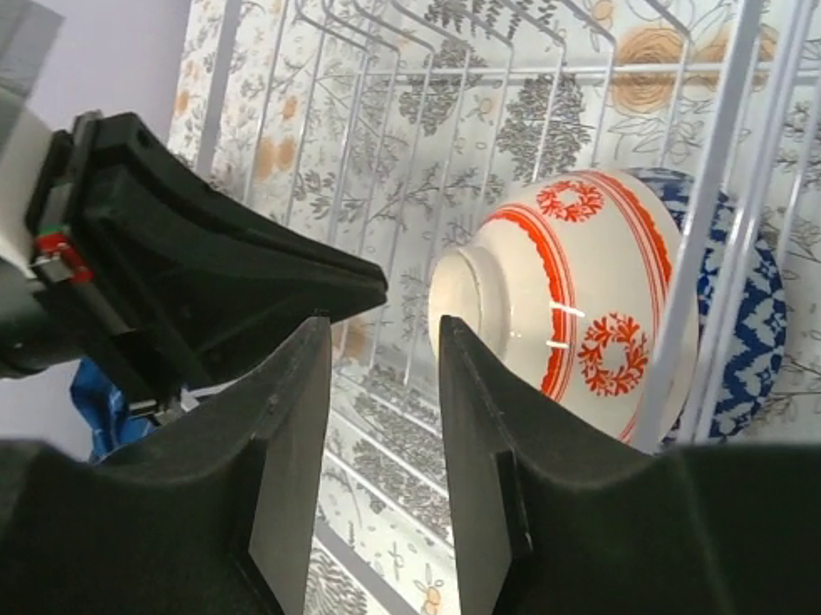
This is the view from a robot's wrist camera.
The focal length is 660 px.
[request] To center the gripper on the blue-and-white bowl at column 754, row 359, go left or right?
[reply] right
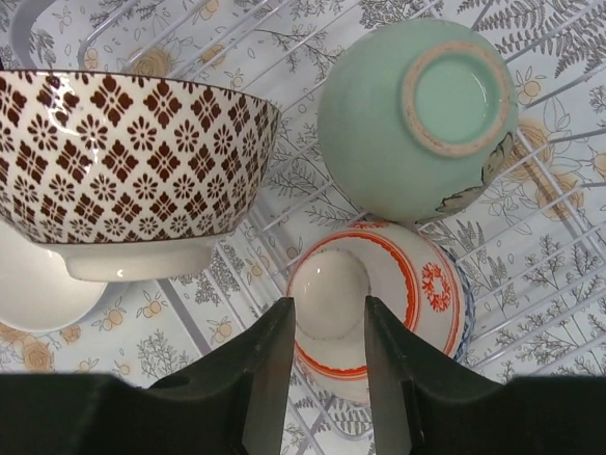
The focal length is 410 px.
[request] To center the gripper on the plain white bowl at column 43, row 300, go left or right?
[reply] left
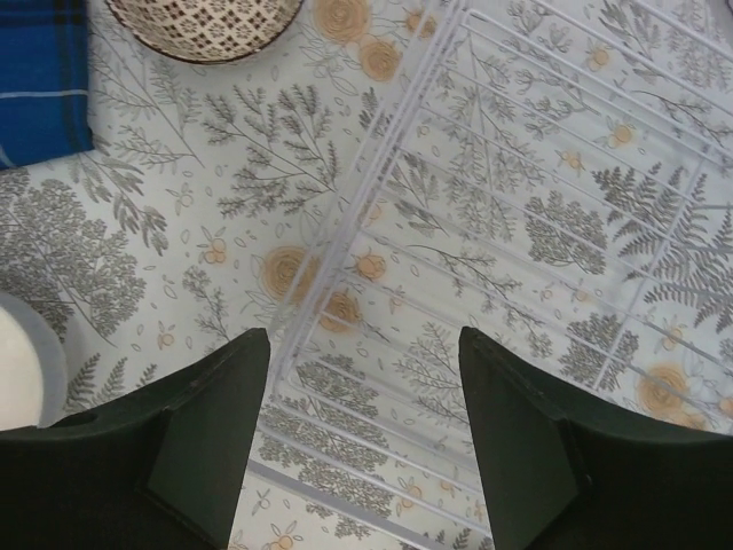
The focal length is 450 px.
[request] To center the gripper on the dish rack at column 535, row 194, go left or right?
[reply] right
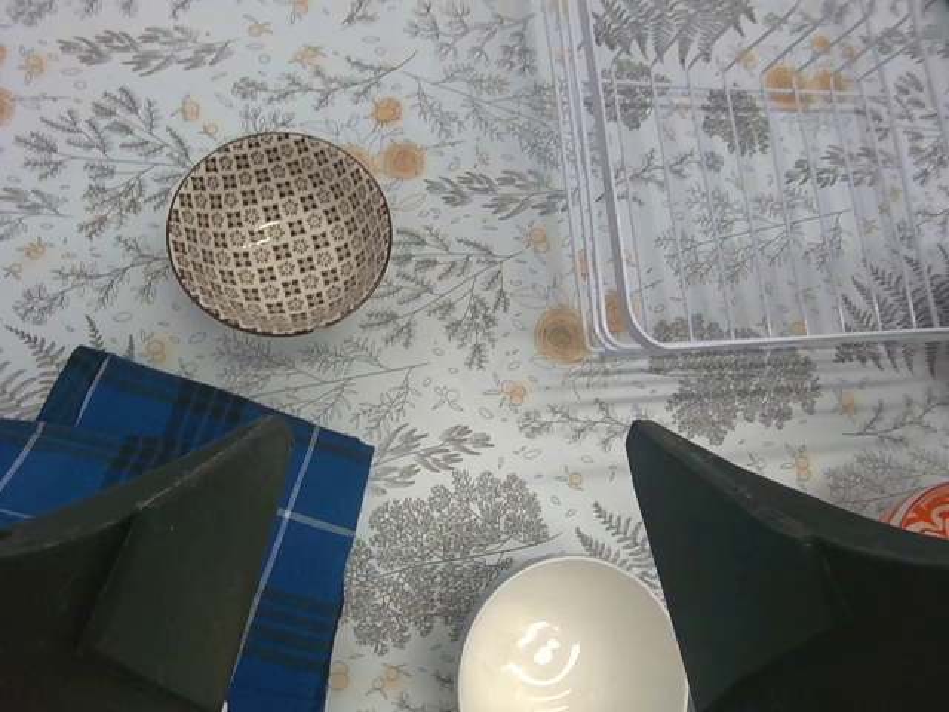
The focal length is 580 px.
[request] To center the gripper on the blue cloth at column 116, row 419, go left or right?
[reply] left
